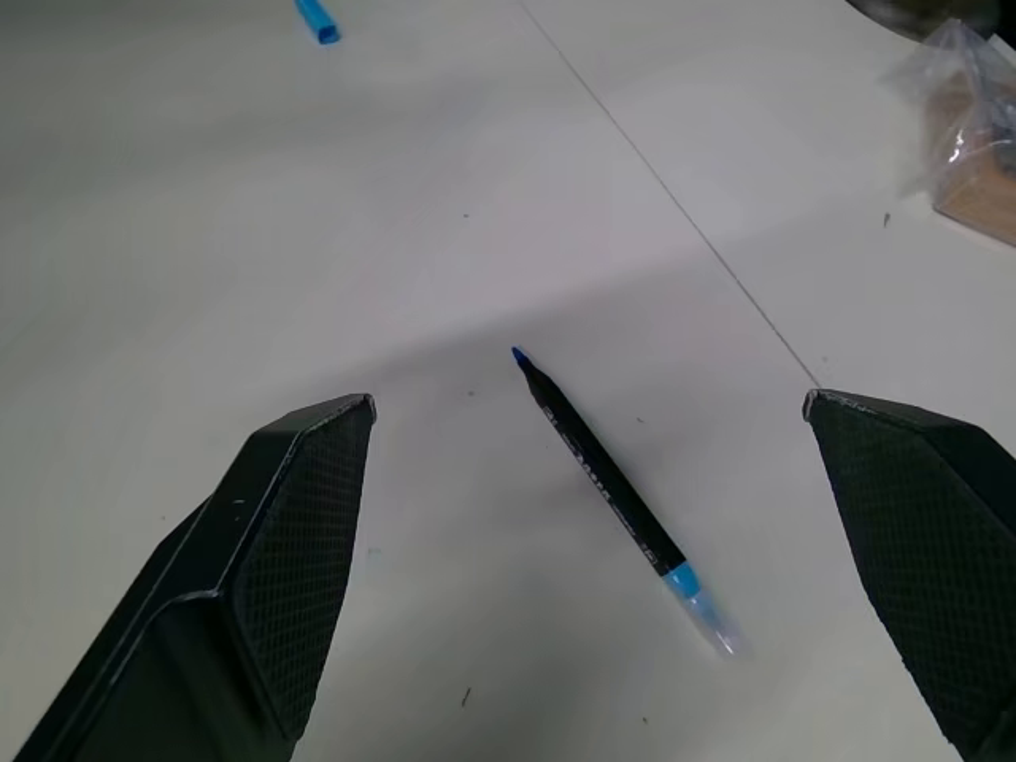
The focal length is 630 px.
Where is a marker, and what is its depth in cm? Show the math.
Pixel: (661, 551)
Edges: (513, 352), (736, 651)
Apparent size = √((736 - 513)² + (651 - 352)²) = 373 px
Physical size ≈ 14.1 cm
Depth = focal length · physical size / apparent size = 630 · 14.1 / 373 = 23.8 cm
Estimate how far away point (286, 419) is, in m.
0.09
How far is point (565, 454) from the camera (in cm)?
25.1
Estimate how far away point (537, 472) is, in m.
0.24
